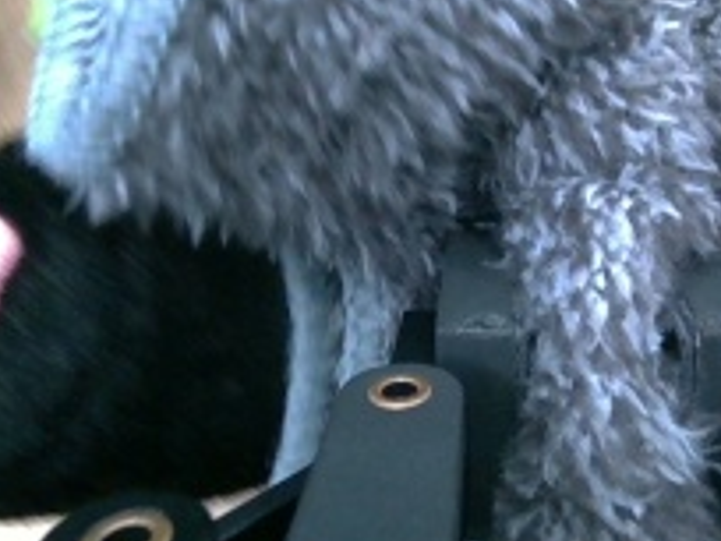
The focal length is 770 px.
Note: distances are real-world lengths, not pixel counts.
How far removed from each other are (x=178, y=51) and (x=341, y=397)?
0.155ft

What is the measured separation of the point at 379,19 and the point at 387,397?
42mm

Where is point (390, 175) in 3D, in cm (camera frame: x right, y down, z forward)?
(0.4, -1.2, 9.4)

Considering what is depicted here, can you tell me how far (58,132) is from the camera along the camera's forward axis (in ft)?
0.333

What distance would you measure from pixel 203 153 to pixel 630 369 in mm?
56

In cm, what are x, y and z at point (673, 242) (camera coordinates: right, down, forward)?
(3.5, -0.3, 8.1)

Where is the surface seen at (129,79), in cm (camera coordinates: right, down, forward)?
(-2.7, -2.3, 9.7)

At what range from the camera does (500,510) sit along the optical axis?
0.250 feet

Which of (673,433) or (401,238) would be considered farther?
(401,238)

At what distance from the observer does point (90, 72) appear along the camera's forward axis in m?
0.101

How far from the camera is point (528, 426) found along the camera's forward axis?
0.250 feet

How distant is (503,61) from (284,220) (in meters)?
0.033

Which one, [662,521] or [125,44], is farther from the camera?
[125,44]

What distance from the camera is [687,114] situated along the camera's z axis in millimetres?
84

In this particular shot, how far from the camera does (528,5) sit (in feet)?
0.279

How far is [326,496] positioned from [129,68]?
6.0 cm

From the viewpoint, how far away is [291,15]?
89 mm

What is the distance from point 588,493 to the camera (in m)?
0.071

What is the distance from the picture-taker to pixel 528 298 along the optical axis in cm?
8.0

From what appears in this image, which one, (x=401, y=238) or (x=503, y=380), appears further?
(x=401, y=238)
